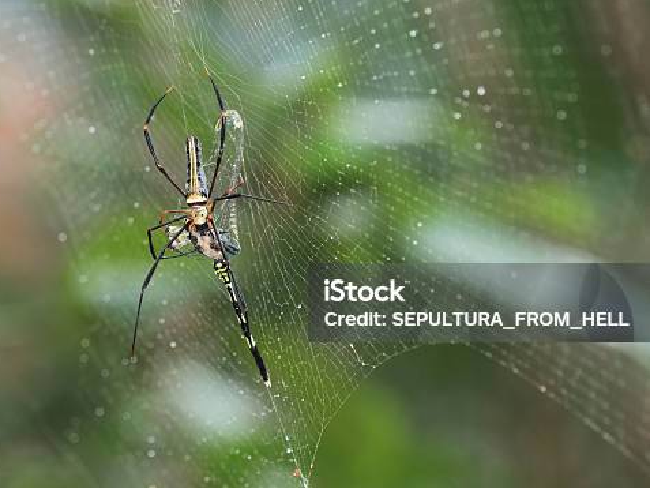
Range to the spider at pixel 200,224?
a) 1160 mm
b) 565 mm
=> b
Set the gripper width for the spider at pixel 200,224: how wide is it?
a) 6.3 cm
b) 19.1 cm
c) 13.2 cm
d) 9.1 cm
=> a
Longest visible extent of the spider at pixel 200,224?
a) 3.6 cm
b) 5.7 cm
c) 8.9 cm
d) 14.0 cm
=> d
